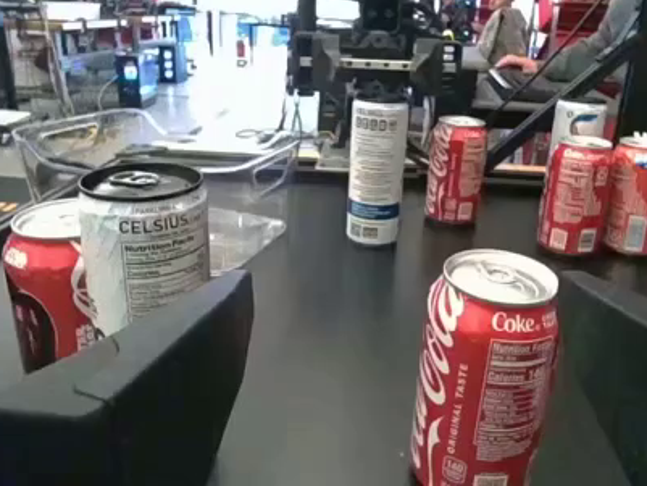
What's the overall length of the red soda can at 575,201?
=> 124 millimeters
Range to the red soda can at 575,201?
=> 538 millimeters
Not the length, the width: how wide is the red soda can at 575,201?
=> 65 millimeters
Checking: how far is the silver-white soda can at 144,197 from the red soda can at 575,201?
=> 440 millimeters
